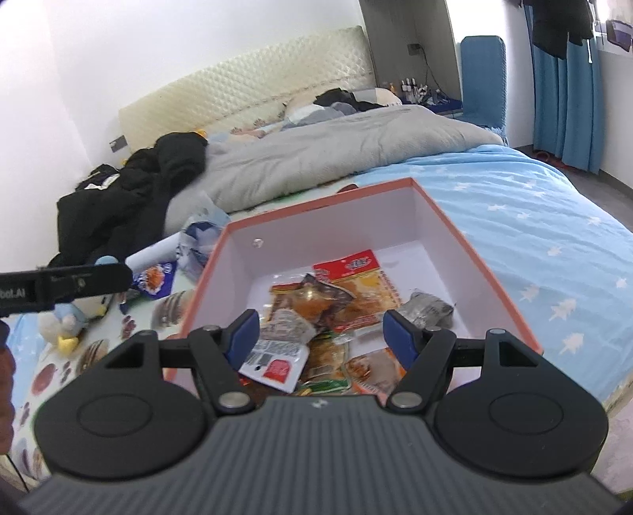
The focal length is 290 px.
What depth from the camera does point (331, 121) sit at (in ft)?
3.535

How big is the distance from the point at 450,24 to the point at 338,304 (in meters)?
1.792

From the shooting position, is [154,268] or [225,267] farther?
[154,268]

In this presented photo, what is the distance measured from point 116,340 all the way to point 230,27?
1.959m

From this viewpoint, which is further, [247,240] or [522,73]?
[522,73]

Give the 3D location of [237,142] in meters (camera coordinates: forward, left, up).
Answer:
(1.123, 0.346, 0.419)

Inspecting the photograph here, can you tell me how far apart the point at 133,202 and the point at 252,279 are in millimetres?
510

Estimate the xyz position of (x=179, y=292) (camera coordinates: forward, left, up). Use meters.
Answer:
(0.530, 0.284, -0.097)

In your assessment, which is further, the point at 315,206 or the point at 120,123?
the point at 120,123

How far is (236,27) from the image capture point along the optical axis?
150.7cm

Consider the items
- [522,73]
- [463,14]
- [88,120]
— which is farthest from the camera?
[88,120]

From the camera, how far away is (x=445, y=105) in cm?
155.0

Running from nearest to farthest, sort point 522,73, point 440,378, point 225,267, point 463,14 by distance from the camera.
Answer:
1. point 440,378
2. point 225,267
3. point 463,14
4. point 522,73

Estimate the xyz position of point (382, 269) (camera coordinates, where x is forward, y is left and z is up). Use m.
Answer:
(0.445, -0.093, -0.038)

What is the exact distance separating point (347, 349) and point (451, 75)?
1.837 metres

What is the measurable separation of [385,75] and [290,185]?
1.526m

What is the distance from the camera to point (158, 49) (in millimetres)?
1470

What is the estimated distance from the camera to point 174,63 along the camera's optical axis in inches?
61.20

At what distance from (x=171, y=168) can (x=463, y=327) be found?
2.651ft

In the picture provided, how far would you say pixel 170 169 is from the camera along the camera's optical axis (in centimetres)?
74.9

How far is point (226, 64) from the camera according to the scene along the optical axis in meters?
1.585

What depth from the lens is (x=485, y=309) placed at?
240 millimetres

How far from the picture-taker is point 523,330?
0.551 ft
